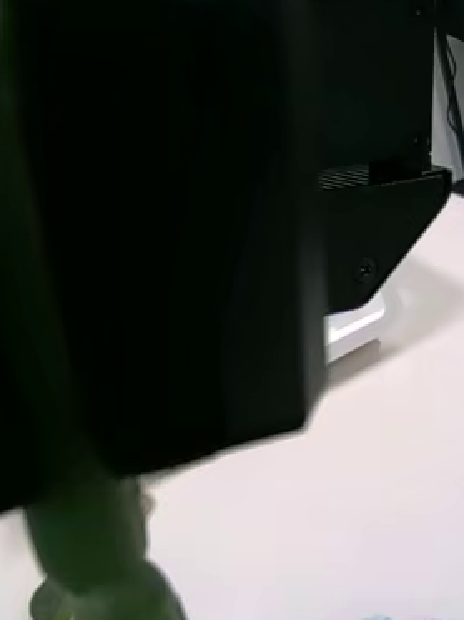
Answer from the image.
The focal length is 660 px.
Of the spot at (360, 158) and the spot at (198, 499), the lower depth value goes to the spot at (360, 158).
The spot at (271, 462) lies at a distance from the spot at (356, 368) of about 5.3 inches.
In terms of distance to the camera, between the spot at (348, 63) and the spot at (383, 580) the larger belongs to the spot at (383, 580).
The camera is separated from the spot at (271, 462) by 22.5 inches.
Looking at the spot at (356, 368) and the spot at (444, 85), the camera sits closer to the spot at (356, 368).
